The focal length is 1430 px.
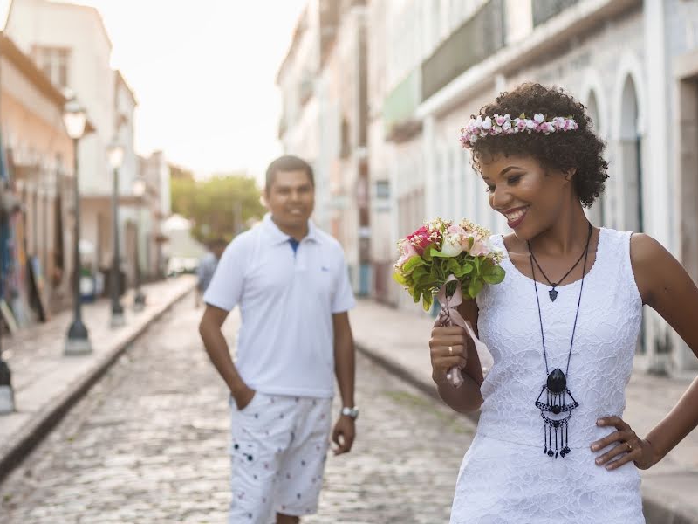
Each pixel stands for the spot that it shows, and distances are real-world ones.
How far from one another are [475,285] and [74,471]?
7.20 meters

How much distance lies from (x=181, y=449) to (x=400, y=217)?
27.0 m

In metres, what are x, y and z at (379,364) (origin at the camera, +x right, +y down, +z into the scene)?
(0.41, 1.40, 19.45)

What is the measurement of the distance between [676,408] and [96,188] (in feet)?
162

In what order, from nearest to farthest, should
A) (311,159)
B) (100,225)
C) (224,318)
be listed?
(224,318) → (100,225) → (311,159)

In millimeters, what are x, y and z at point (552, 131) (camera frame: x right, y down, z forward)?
(463, -297, 3249)

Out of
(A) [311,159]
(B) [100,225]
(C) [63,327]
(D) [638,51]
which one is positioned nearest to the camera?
(D) [638,51]

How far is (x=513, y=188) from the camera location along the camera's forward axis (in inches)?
127

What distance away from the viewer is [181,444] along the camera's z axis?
11.1m

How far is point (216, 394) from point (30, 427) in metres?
4.06

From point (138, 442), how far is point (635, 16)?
8.37m

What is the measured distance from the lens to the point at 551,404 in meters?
3.17

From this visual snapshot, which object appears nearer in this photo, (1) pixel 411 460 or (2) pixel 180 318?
(1) pixel 411 460

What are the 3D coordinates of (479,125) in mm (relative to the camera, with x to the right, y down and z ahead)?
(298, -312, 3262)

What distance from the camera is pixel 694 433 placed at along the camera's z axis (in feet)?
31.7

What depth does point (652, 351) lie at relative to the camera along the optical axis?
1488 centimetres

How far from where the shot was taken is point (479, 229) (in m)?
3.35

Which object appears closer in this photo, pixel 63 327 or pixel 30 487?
pixel 30 487

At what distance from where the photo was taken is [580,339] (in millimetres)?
3168

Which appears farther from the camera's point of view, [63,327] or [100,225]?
[100,225]

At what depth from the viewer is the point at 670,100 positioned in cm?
1520

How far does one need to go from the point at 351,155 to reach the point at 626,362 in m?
45.9

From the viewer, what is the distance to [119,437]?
1167cm
